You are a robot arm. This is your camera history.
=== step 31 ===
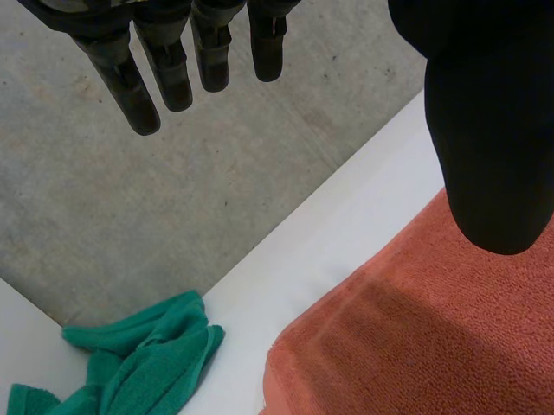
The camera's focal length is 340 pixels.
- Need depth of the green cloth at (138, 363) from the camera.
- 16.5 inches
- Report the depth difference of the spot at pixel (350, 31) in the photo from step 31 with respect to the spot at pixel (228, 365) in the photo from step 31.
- 11.6 inches
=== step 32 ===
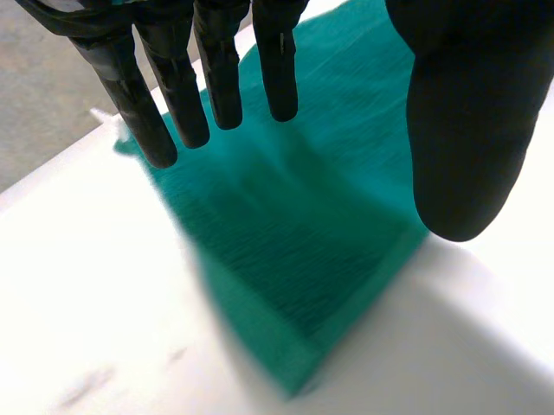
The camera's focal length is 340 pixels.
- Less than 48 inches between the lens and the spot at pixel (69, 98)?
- yes
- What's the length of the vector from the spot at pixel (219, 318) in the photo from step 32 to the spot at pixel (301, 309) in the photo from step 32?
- 1.6 inches
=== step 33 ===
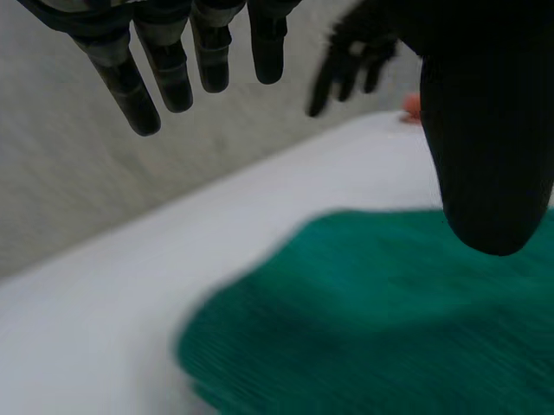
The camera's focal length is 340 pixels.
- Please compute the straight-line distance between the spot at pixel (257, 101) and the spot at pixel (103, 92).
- 12.1 inches
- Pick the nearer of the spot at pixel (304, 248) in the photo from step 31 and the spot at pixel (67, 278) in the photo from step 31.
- the spot at pixel (304, 248) in the photo from step 31
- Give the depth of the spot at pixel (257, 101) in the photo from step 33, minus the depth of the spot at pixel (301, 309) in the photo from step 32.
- 23.8 inches
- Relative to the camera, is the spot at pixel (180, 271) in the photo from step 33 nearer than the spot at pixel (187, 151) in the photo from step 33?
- yes
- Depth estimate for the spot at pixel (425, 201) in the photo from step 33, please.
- 13.5 inches
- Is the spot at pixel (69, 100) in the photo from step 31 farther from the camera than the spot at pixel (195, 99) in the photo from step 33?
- no
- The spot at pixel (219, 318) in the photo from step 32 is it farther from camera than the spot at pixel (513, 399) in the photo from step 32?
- yes
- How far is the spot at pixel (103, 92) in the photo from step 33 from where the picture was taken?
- 22.5 inches
